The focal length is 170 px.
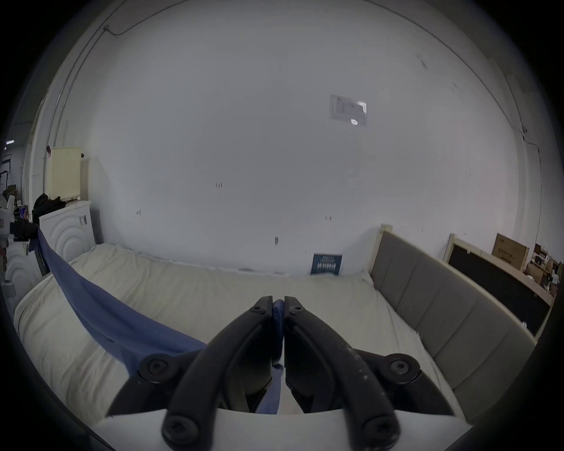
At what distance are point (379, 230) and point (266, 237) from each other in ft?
2.160

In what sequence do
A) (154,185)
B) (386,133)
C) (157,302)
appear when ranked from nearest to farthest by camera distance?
1. (157,302)
2. (386,133)
3. (154,185)

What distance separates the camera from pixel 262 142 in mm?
786

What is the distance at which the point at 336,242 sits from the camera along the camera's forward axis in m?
0.925

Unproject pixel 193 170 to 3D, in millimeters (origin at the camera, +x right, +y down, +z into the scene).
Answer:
(-497, -308, 814)

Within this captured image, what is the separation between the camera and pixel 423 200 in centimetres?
85.7

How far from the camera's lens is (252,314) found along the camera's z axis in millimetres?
82

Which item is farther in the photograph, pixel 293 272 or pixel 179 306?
pixel 293 272

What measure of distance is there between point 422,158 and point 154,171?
173.0cm

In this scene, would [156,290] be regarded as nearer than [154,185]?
Yes

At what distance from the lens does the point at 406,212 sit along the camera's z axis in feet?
2.889

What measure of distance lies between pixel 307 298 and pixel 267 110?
3.134 feet

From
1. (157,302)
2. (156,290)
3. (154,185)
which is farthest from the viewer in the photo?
(154,185)

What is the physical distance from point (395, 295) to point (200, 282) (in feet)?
2.982

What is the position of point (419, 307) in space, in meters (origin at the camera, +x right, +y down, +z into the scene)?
(0.507, 0.303, 0.431)

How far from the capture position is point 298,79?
27.08 inches

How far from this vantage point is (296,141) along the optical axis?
786mm

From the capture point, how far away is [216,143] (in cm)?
78.1

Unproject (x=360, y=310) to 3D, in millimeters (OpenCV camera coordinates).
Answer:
(333, 358, 597)

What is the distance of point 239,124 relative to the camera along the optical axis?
0.758m

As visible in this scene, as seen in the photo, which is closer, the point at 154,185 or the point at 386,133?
the point at 386,133

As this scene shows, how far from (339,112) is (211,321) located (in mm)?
1139

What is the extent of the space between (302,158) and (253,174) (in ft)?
0.876
